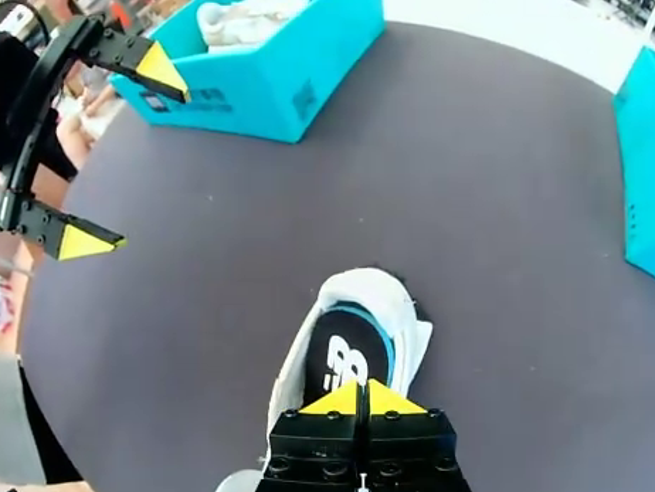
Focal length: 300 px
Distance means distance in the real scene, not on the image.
The spot at (340, 430) and the spot at (573, 254): distance? Tell me briefly. Roughly 29.3 cm.
Please tell me the depth of the spot at (428, 21) as seen from the camera. Answer in a sentence. The camera is 39.9 cm from the spot at (428, 21).
The spot at (494, 165): more than 10 cm from the lens or not? (yes/no) Yes
